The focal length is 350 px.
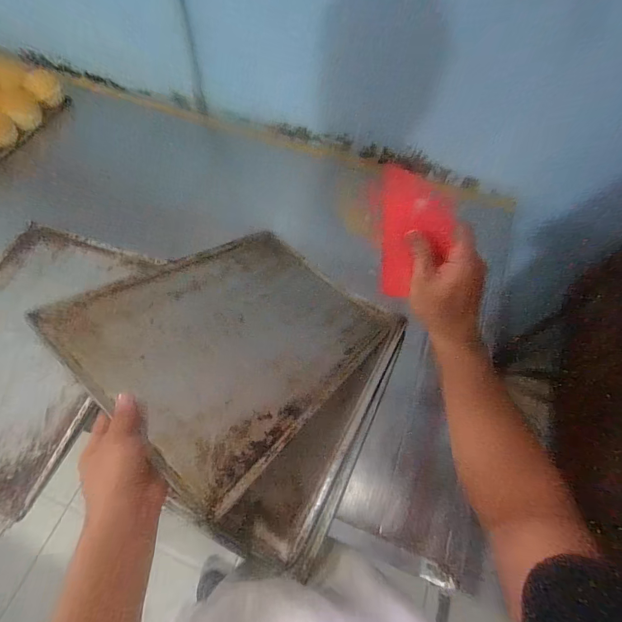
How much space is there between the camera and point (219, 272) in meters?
0.599

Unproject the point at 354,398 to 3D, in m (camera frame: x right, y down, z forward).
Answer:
(0.074, 0.149, 0.601)

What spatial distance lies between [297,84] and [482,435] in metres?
0.884

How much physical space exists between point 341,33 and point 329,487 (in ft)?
3.035

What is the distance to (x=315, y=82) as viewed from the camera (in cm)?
85.8

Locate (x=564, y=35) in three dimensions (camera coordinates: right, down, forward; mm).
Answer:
(456, -496, 631)

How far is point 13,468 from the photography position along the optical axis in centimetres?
51.6

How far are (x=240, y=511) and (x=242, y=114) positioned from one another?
0.928m

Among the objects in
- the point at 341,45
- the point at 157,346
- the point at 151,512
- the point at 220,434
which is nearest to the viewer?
the point at 151,512

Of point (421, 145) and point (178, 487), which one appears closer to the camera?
point (178, 487)

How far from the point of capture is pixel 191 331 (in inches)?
19.74

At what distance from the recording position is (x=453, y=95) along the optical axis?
0.784m

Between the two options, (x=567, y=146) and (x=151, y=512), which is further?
(x=567, y=146)

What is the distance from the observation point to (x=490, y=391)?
36.7cm

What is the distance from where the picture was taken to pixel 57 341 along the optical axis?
407 millimetres

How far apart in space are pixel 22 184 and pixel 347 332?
925 millimetres

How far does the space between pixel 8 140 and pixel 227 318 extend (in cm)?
81.9

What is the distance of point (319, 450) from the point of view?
0.567 m

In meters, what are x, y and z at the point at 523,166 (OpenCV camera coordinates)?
(0.457, -0.311, 0.757)

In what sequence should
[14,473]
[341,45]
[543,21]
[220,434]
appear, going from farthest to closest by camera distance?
1. [341,45]
2. [543,21]
3. [14,473]
4. [220,434]

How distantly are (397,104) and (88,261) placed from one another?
766 mm

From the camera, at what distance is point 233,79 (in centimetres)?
89.8
